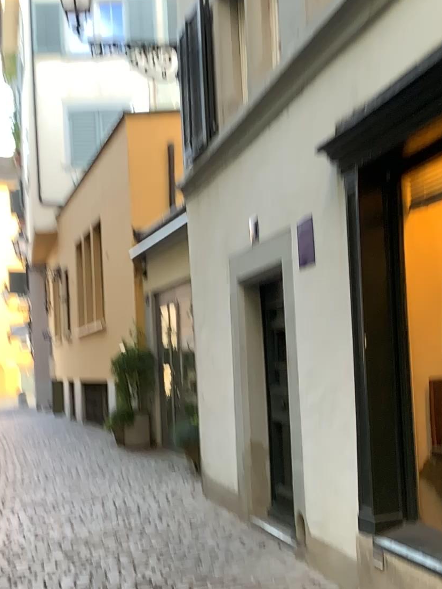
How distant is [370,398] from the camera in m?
4.26

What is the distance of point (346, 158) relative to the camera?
13.9ft

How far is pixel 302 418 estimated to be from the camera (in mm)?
4902

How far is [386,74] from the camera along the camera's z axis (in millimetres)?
3877

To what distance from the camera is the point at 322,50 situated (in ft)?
14.9

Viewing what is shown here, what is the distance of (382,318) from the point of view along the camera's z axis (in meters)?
4.23

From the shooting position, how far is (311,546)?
4.85 metres

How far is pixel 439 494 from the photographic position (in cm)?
424

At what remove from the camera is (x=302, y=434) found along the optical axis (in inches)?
193
